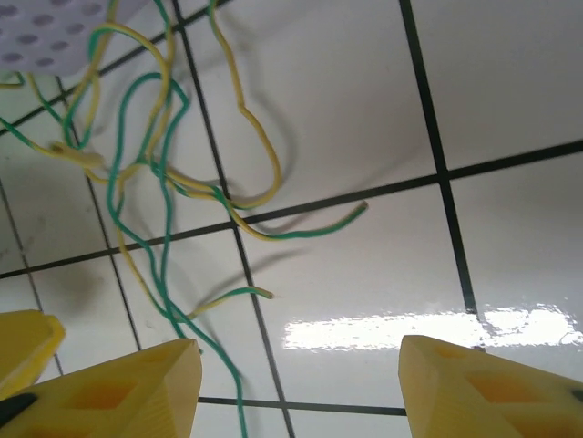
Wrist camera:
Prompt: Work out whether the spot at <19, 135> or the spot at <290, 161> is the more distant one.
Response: The spot at <19, 135>.

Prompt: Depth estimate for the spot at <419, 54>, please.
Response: 0.132 metres.

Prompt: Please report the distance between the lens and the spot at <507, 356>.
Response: 0.139 metres.

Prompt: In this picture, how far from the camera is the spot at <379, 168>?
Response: 0.147 metres.

